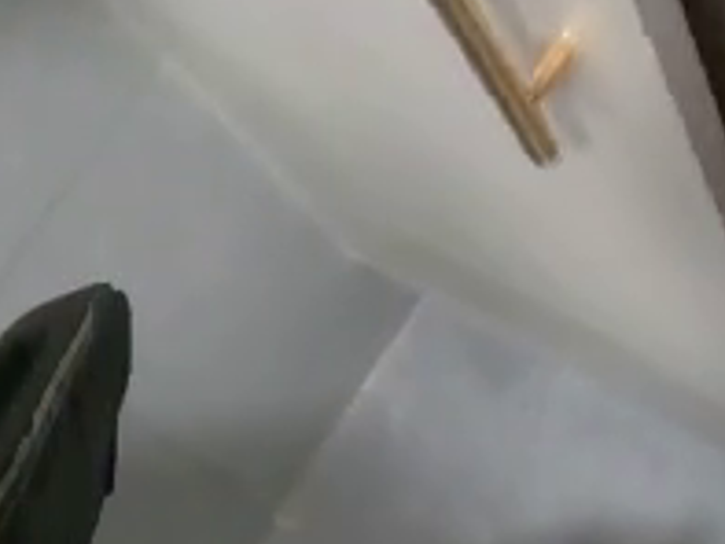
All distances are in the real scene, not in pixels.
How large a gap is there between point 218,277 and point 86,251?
11.1 centimetres

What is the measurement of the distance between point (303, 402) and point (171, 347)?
15.5cm

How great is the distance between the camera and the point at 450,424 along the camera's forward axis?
1.046 meters

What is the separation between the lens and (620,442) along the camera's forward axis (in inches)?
37.67

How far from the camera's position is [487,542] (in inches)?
38.72

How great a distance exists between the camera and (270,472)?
0.973m

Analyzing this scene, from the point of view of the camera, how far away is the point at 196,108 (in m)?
0.762

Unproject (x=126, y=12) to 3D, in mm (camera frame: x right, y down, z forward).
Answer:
(-123, -138, 683)

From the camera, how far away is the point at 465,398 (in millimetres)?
1048

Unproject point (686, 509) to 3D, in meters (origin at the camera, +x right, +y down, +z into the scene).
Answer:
(0.251, 0.184, 0.908)

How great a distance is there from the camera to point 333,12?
464 millimetres

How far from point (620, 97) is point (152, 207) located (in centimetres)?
47.1

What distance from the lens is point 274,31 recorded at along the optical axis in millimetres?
532

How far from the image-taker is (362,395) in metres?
1.004

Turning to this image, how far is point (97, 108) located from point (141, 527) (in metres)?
0.335

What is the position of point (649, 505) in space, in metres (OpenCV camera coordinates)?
(0.227, 0.184, 0.925)
